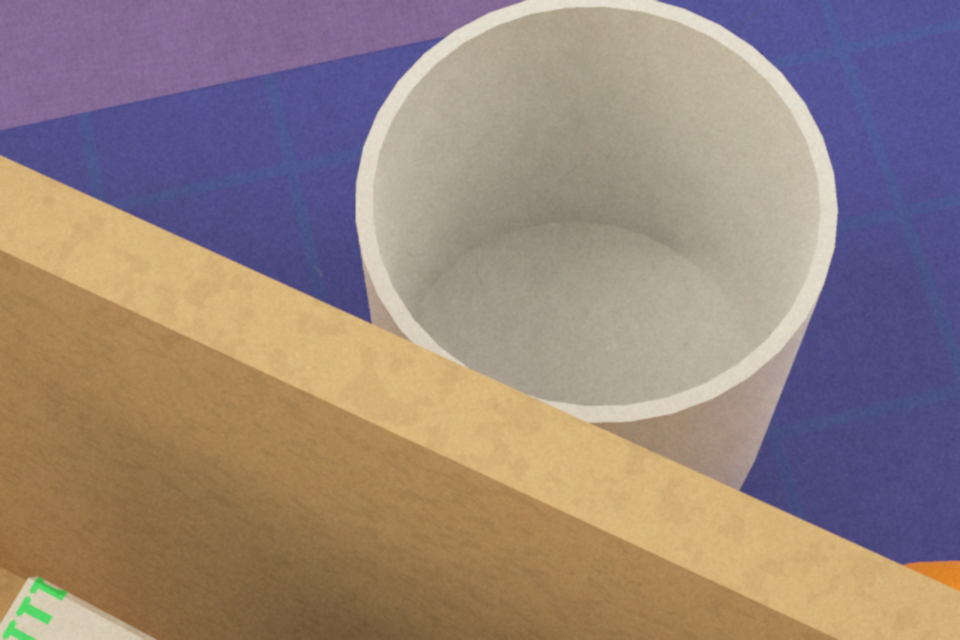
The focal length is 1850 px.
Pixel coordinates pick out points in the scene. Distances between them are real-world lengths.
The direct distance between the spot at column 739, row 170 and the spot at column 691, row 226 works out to 4 cm.
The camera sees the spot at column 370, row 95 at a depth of 45 cm.
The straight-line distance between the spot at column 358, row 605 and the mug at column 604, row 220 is 19 cm.
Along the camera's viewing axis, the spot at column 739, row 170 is 38 cm out.
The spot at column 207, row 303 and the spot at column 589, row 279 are 24 cm apart.
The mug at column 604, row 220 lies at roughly 43 cm from the camera.
